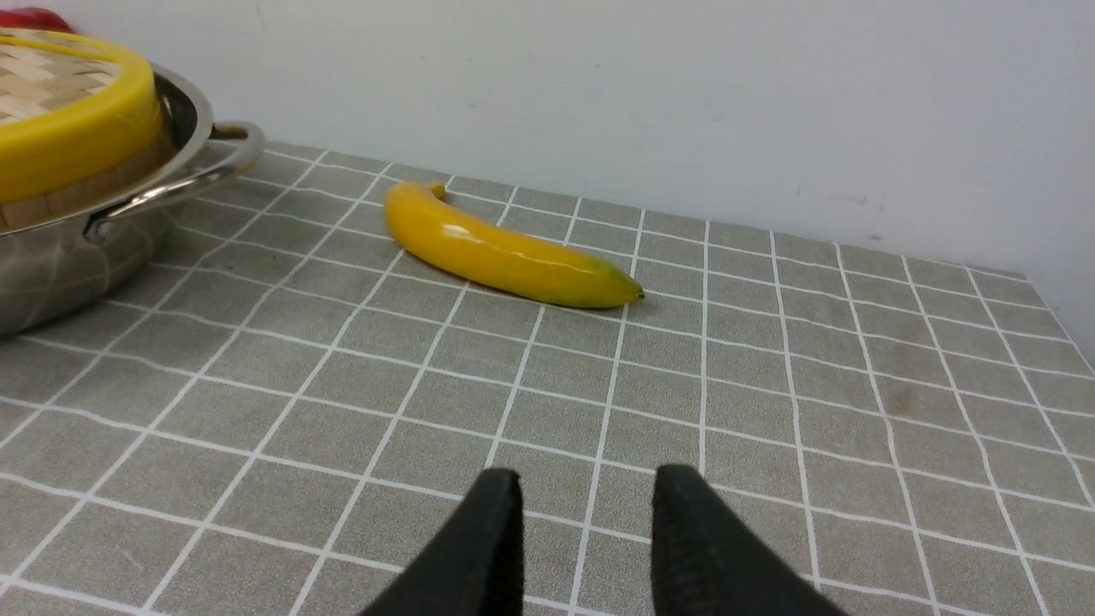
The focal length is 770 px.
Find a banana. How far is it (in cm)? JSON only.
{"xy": [503, 259], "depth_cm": 46.4}
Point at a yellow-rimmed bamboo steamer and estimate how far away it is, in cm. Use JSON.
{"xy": [108, 127], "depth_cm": 37.3}
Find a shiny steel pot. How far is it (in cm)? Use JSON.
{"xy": [73, 255], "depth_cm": 36.7}
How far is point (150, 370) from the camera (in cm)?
38.4
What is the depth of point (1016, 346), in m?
0.500
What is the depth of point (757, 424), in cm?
40.1
